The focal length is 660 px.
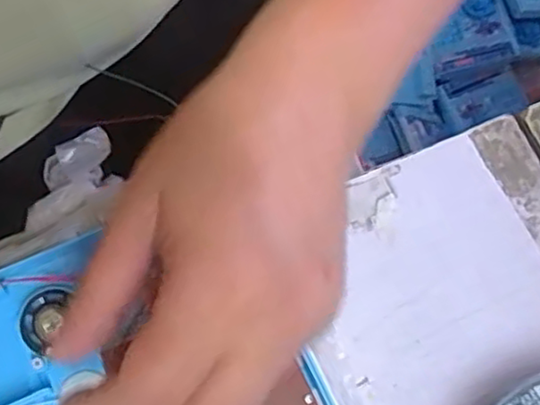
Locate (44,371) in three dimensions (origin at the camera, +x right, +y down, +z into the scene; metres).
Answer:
(-0.096, 0.072, 0.265)

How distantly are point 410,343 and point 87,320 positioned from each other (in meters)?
0.182

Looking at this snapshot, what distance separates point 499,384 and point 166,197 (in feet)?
0.705

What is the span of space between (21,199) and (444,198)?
0.230 metres

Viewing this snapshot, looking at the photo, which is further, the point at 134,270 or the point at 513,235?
the point at 513,235

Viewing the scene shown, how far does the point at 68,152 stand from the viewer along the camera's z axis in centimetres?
28.6

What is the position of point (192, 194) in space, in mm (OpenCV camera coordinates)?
(-23, -2, 192)

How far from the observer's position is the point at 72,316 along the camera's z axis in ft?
0.679

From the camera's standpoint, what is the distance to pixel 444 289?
0.344 metres

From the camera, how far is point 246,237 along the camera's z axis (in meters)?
0.184

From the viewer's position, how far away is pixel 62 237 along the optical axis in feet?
0.917

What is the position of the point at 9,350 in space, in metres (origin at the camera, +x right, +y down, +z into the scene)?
(-0.110, 0.062, 0.263)

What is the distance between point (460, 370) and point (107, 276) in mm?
201

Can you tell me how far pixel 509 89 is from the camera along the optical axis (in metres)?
1.138

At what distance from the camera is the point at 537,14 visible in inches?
44.56

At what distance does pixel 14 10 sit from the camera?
22.5cm

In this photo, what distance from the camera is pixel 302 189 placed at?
203 millimetres

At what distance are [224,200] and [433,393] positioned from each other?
189 mm

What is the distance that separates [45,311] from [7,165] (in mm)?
135
